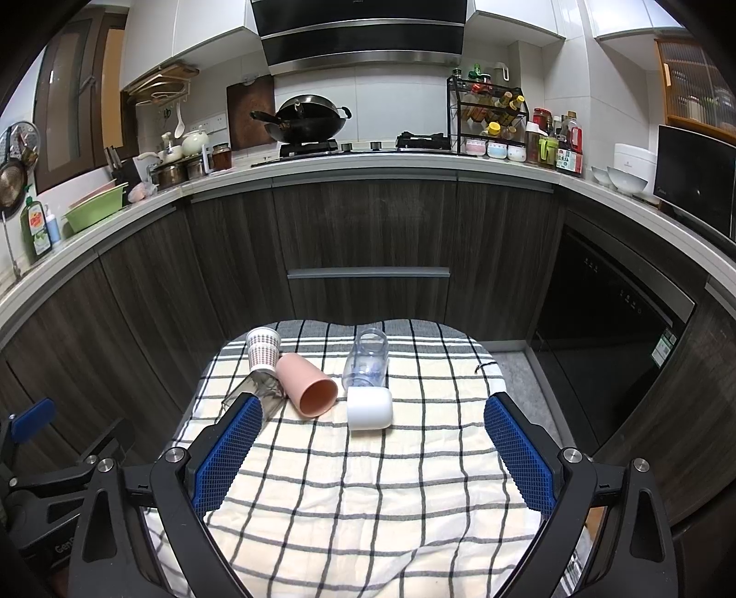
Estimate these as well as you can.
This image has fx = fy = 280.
Please tell me whether the cloth seen at (x=415, y=507) or the white cup seen at (x=369, y=403) is farther from the camera. Answer: The white cup
the depth at the pink cup seen at (x=302, y=393)? Report lengths in centimeters. Answer: Approximately 40.6 centimeters
Along its longest axis, how long is the pink cup seen at (x=302, y=393)? Report lengths in centimeters. Answer: Approximately 12.1 centimeters
Planning a pinch grasp on the white cup seen at (x=369, y=403): how wide is it? Report lengths in centimeters. Answer: Approximately 6.5 centimeters
